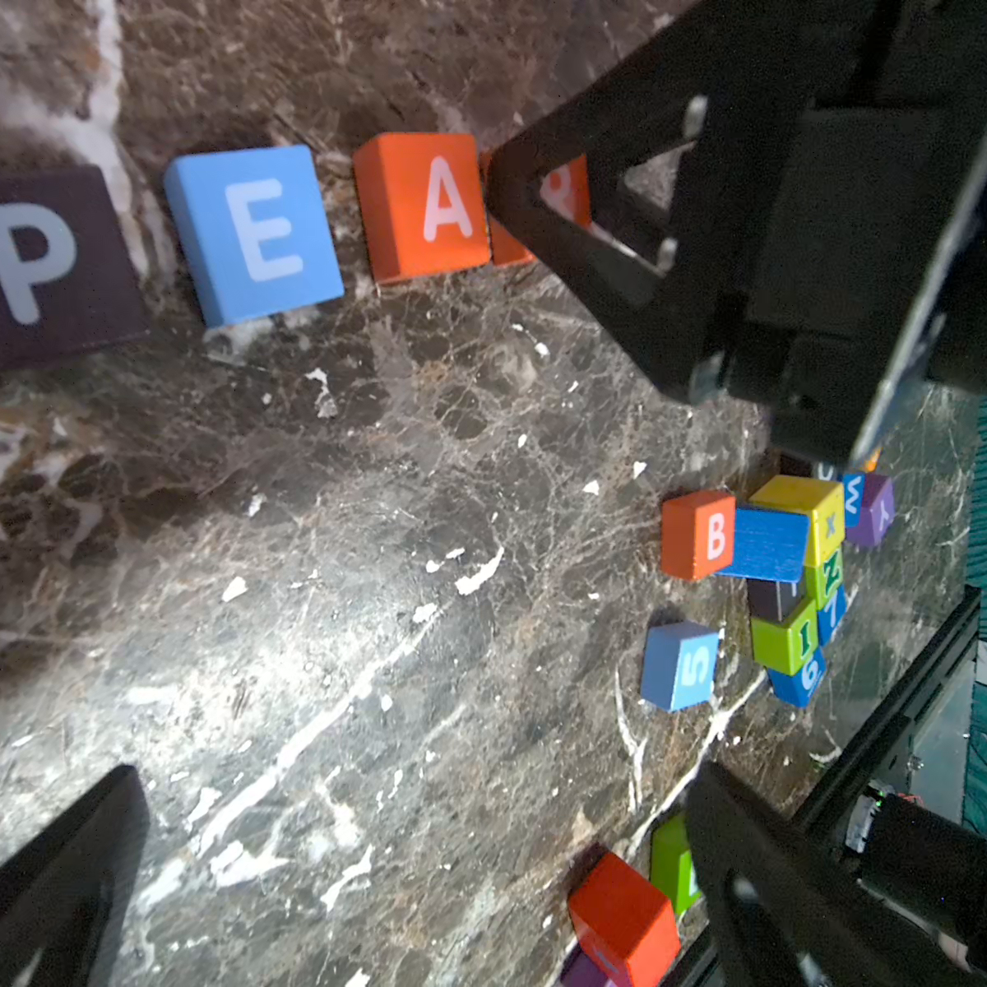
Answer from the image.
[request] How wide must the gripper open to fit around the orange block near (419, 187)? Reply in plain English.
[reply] Somewhere near 3.2 centimeters.
